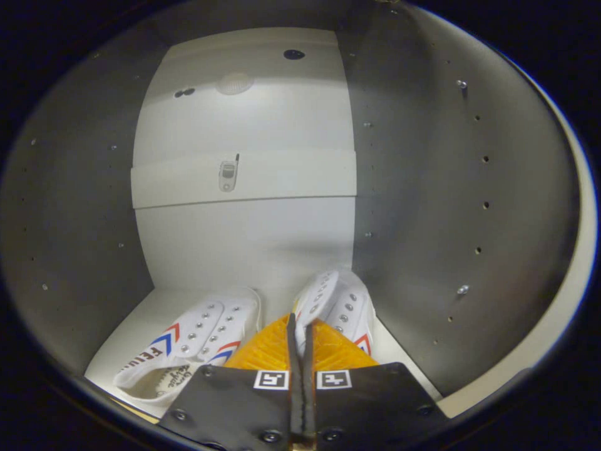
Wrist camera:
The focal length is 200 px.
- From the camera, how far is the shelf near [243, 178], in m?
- It's about 0.26 metres away.
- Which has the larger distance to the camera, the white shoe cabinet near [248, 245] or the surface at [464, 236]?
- The white shoe cabinet near [248, 245] is further away.
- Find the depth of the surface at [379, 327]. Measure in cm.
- Maybe 18 centimetres.
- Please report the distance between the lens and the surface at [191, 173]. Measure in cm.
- I'd say 25 centimetres.
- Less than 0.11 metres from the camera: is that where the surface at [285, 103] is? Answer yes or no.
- no
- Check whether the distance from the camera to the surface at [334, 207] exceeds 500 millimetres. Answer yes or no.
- no
